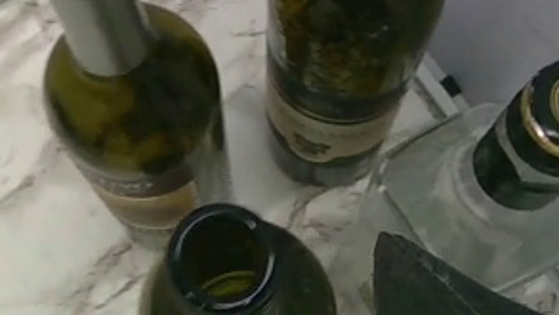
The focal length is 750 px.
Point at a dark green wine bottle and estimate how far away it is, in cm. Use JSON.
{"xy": [239, 302], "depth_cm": 17.0}
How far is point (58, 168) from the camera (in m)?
0.496
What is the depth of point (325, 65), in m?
0.316
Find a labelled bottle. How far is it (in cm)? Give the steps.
Position in the image: (476, 189)
Endpoints: (447, 120), (532, 278)
Apparent size = √((532 - 447)² + (278 - 120)²) = 179 px
Physical size ≈ 6.4 cm
Depth = focal length · physical size / apparent size = 750 · 6.4 / 179 = 26.8 cm
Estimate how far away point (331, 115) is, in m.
0.356
